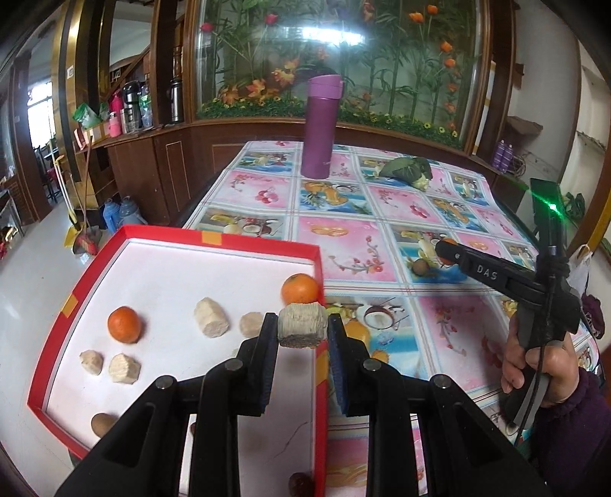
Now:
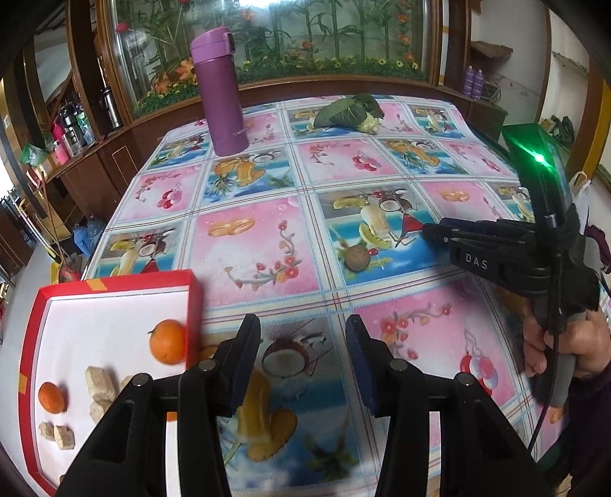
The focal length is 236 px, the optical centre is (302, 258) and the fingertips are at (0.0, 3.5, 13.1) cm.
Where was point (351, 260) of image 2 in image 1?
[416, 267]
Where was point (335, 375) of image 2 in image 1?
[411, 332]
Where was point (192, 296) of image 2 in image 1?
[318, 265]
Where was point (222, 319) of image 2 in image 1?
[332, 287]
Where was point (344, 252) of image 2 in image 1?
[410, 263]
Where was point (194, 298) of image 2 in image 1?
[319, 267]
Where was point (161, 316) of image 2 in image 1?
[293, 271]
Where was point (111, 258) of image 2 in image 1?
[212, 225]
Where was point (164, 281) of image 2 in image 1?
[289, 250]
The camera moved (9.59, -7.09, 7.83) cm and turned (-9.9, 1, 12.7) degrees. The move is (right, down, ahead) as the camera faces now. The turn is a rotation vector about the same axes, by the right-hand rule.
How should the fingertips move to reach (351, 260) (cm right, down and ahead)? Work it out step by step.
Same point in image 1: (416, 267)
Lens distortion: small
With the camera's turn undone = (416, 267) rotated by (9.9, -1, -12.7) degrees = (408, 201)
Parallax in y = 201 − 260 = -59 px
Pixels from centre = 201 − 258 = -57 px
Depth = (focal length × move down − pixels from centre × move ahead) ÷ parallax = (236 × (-7.09) − (-57) × 7.83) ÷ (-59) = (-1673.24 − (-446.31)) ÷ (-59) = -1226.93 ÷ (-59) = 20.8 cm
Right of the camera = (x − centre x) × depth ÷ focal length = (351 − 302) × 20.8 ÷ 236 = 4.3 cm
Down from the camera = (y − centre y) × depth ÷ focal length = (260 − 258) × 20.8 ÷ 236 = 0.2 cm
Offset = (right, down, depth) − fingertips = (4.3, 0.2, 20.8) − (0.0, 3.5, 13.1) = (4.3, -3.3, 7.7) cm
Between the fingers? no
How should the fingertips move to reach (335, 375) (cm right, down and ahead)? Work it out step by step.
Same point in image 1: (411, 332)
Lens distortion: significant, but it mostly cancels in the depth
With the camera's turn undone = (411, 332) rotated by (9.9, -1, -12.7) degrees = (412, 265)
Parallax in y = 265 − 375 = -110 px
Pixels from centre = 265 − 258 = 7 px
Depth = (focal length × move down − pixels from centre × move ahead) ÷ parallax = (236 × (-7.09) − 7 × 7.83) ÷ (-110) = (-1673.24 − 54.81) ÷ (-110) = -1728.05 ÷ (-110) = 15.7 cm
Right of the camera ≈ 2.4 cm
Down from the camera ≈ 8.6 cm
Offset = (right, down, depth) − fingertips = (2.4, 8.6, 15.7) − (0.0, 3.5, 13.1) = (2.4, 5.1, 2.6) cm
Between the fingers? no
